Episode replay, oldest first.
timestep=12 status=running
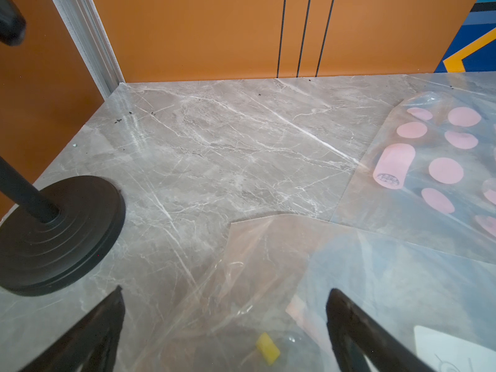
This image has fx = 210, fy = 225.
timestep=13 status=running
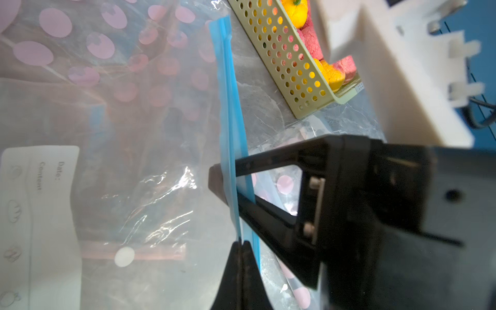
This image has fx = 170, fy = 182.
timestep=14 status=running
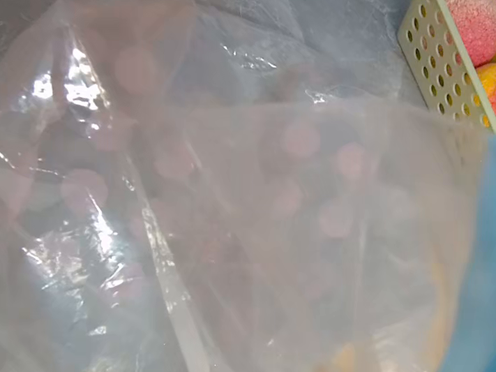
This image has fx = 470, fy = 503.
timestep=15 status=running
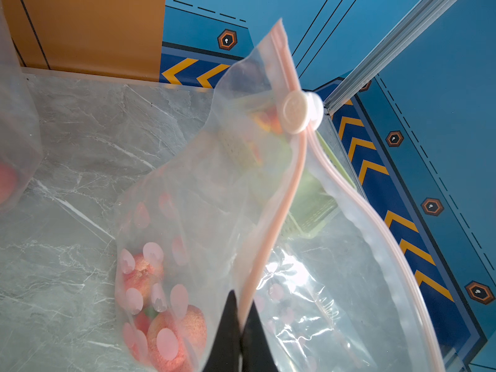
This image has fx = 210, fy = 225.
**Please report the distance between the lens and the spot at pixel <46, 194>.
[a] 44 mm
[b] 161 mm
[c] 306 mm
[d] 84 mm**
c

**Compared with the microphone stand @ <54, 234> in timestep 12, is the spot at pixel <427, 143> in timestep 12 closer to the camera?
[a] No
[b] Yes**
a

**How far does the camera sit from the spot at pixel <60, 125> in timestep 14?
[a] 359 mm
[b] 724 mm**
a

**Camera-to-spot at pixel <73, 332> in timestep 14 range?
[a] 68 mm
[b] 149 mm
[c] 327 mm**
c

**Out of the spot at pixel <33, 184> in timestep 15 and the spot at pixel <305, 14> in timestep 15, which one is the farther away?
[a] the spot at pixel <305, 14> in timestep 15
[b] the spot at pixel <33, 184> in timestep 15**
a

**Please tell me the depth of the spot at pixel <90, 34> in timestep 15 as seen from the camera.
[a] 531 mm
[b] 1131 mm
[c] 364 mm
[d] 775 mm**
c

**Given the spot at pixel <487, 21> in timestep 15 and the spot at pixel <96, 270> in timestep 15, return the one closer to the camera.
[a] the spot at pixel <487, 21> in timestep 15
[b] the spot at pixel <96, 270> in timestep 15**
b

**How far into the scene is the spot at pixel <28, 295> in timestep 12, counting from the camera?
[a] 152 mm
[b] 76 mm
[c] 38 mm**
a

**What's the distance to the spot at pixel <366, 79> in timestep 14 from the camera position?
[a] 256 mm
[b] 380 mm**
b

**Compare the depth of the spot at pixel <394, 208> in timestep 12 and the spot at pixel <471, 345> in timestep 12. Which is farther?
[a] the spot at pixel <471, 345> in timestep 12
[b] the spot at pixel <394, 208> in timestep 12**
b

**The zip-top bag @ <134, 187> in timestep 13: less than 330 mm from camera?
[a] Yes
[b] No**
a

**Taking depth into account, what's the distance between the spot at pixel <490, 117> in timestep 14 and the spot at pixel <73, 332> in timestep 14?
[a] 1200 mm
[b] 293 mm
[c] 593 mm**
b

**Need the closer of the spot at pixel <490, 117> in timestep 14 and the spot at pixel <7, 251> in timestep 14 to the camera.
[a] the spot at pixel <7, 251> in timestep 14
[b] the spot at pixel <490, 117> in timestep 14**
b

